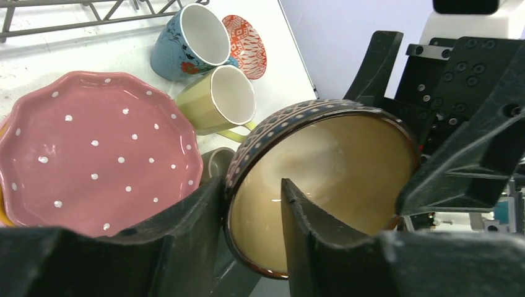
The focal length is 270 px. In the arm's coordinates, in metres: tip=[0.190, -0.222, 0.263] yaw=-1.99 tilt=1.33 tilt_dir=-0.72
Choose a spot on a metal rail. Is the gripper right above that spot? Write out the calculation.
Metal rail: at (104, 21)
Going straight down, the gripper lands at: (248, 182)
Gap right in the picture ≈ -0.038 m
Gap up in the picture ≈ 0.213 m
Picture right, in the arm's axes = (cos(yaw), sin(yaw)) = (cos(-1.99), sin(-1.99)) = (-0.407, -0.913)
Picture up, in the arm's axes = (-sin(yaw), cos(yaw)) = (0.913, -0.407)
Move = gap right × picture right + gap up × picture up = -0.038 × (-0.407, -0.913) + 0.213 × (0.913, -0.407) = (0.210, -0.052) m
Target = tip + move = (0.190, -0.222) + (0.210, -0.052) = (0.400, -0.274) m
Distance to move = √(0.210² + (-0.052)²) = 0.216 m
Lined up (within 0.02 m)? 0.216 ≥ 0.02, so no
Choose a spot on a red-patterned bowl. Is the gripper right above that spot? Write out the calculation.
Red-patterned bowl: at (248, 52)
Going straight down, the gripper lands at: (248, 182)
Gap right in the picture ≈ 0.211 m
Gap up in the picture ≈ 0.314 m
Picture right, in the arm's axes = (cos(yaw), sin(yaw)) = (cos(-1.99), sin(-1.99)) = (-0.407, -0.913)
Picture up, in the arm's axes = (-sin(yaw), cos(yaw)) = (0.913, -0.407)
Move = gap right × picture right + gap up × picture up = 0.211 × (-0.407, -0.913) + 0.314 × (0.913, -0.407) = (0.201, -0.320) m
Target = tip + move = (0.190, -0.222) + (0.201, -0.320) = (0.391, -0.542) m
Distance to move = √(0.201² + (-0.320)²) = 0.378 m
Lined up (within 0.02 m)? 0.378 ≥ 0.02, so no
